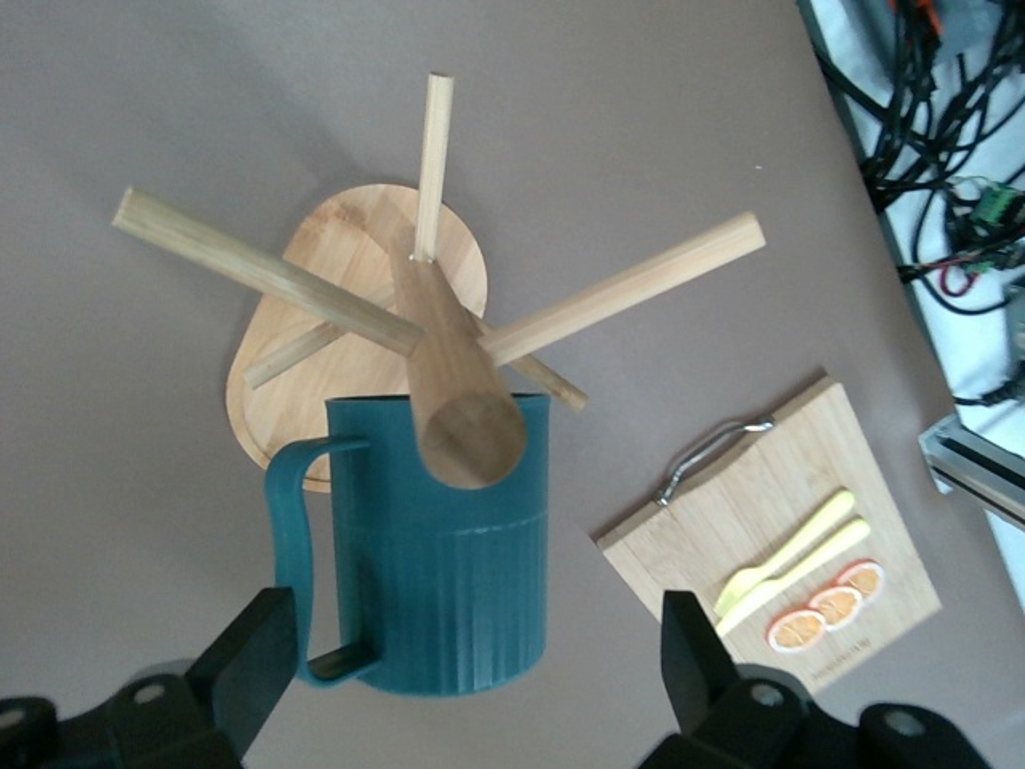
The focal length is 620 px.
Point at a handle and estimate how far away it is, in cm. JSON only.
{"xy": [838, 505], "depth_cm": 54.2}
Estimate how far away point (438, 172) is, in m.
0.256
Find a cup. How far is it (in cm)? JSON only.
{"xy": [439, 564], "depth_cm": 19.4}
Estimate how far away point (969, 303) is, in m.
0.533
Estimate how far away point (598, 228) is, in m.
0.426
